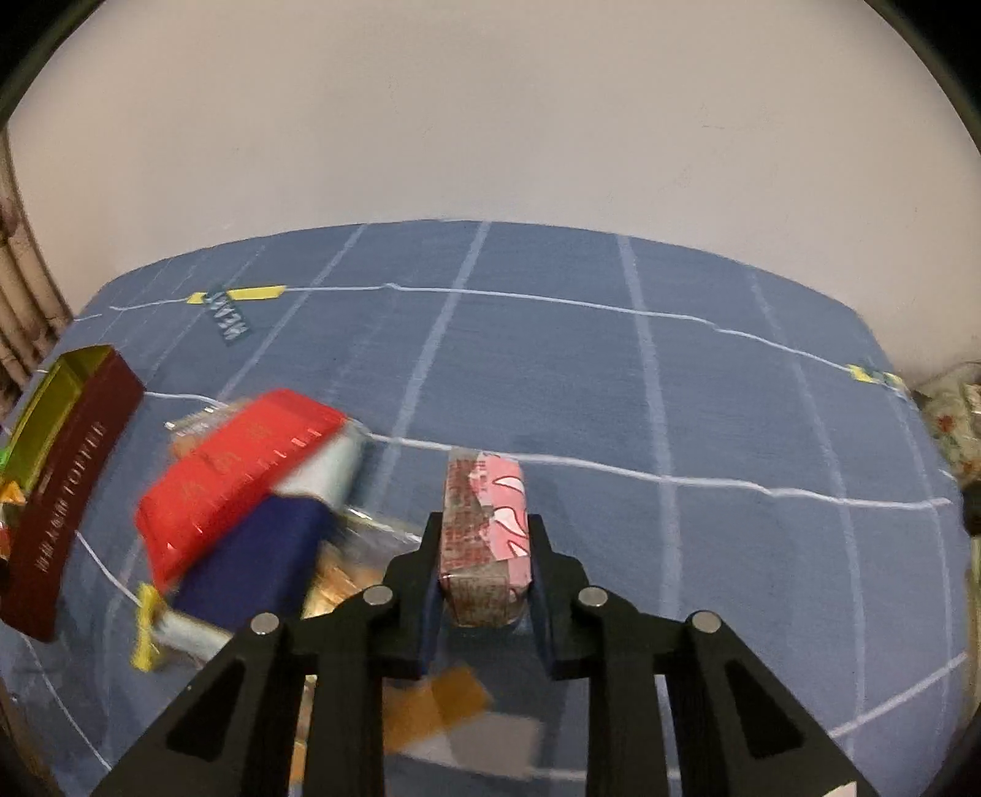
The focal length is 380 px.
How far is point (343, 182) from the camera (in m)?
0.306
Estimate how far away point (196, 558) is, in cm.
10.0
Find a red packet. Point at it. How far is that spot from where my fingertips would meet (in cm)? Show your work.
Where the fingertips would meet: pixel (487, 526), depth ≈ 12.9 cm
Red packet: pixel (485, 566), depth ≈ 8.9 cm
Forward = object depth − fingertip depth = 8.9 − 12.9 = -4.0 cm
Right of the fingertips ≈ -0.1 cm
Down from the fingertips ≈ -0.1 cm
Straight-line distance = √(forward² + right² + down²) = √((-4.0)² + (-0.1)² + (-0.1)²) = 4.0 cm
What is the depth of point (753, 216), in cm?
24.3
